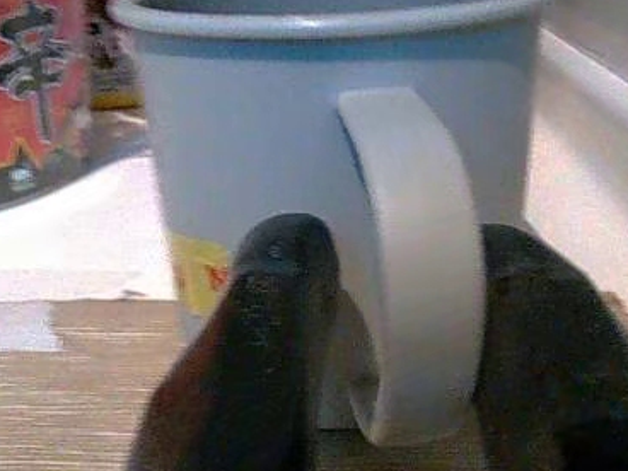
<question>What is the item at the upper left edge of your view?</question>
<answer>It is a red package with a large black character printed on it.</answer>
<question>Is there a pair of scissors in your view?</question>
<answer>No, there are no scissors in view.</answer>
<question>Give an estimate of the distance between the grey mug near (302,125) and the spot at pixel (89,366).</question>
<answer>Approximately 86 millimeters.</answer>
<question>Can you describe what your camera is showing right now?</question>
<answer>Two dark gripper fingers are on either side of the handle of a pale grey-blue mug on a wood-grain surface, with a red package and some white material behind it on the left.</answer>
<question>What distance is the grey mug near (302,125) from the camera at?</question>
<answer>It's about 108 millimeters away.</answer>
